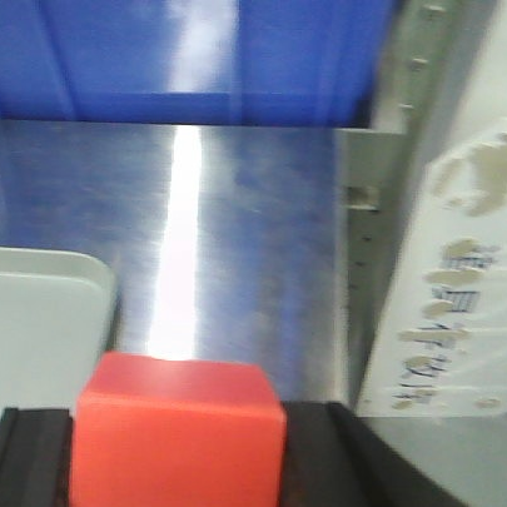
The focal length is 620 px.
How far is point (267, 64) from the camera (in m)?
0.426
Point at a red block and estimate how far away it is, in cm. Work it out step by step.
Position in the image: (178, 447)
Edges: (71, 471), (277, 489)
Size in pixels = √((277 - 71)² + (489 - 471)²) = 207 px
Physical size ≈ 3.2 cm
Distance = focal length × physical size / size in pixels = 620 × 3.2 / 207 = 9.6 cm
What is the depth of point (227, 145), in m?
0.461
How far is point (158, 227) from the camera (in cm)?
42.0
